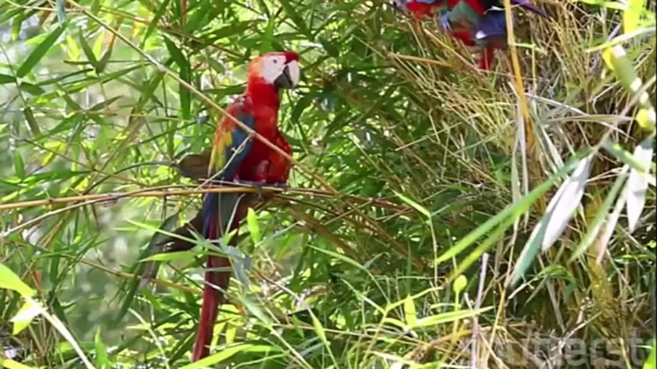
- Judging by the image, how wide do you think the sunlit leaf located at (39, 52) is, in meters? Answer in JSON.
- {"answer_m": 0.03}
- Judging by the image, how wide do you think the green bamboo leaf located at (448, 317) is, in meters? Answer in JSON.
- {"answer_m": 0.02}
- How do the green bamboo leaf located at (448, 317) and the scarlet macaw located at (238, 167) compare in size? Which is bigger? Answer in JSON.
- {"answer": "scarlet macaw"}
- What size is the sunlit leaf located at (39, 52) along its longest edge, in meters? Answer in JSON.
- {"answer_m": 0.18}
